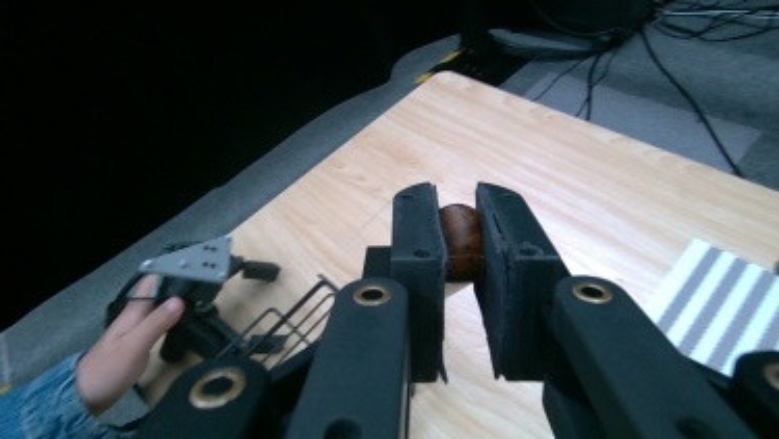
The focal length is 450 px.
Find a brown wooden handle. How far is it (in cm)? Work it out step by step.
Position in the image: (462, 242)
Opposite edges: (459, 205), (468, 282)
Size in pixels = sqrt((468 - 459)**2 + (282 - 205)**2) = 78 px
Real size ~ 1.8 cm
Depth = focal length * real size / size in pixels = 450 * 1.8 / 78 = 10.4 cm
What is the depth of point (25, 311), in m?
1.41
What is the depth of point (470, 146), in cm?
61.5
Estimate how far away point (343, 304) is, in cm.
6.7
